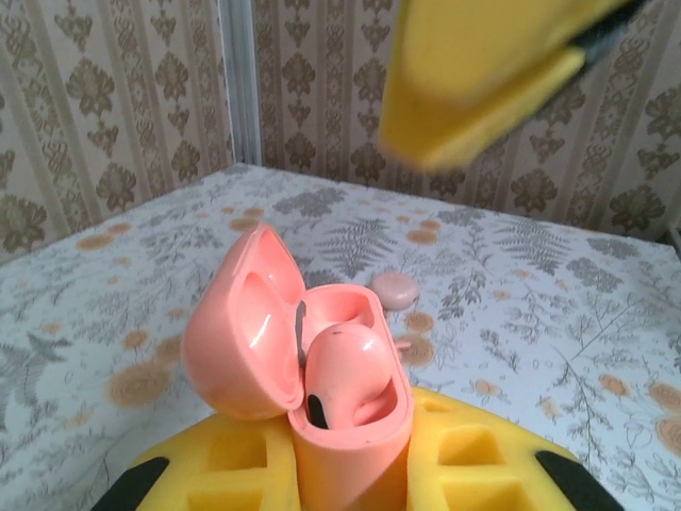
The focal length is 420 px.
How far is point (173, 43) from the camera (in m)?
0.640
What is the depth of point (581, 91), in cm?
55.8
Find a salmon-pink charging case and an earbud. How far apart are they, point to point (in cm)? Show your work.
Salmon-pink charging case: at (242, 345), depth ~ 5.5 cm
Earbud: at (348, 366), depth ~ 6.6 cm
Offset across the image ~ 1.5 cm
Depth offset = 6.6 - 5.5 = 1.1 cm
Total distance = sqrt(offset across the image**2 + depth offset**2) = sqrt(1.5**2 + 1.1**2) = 1.9 cm
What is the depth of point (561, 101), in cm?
57.5
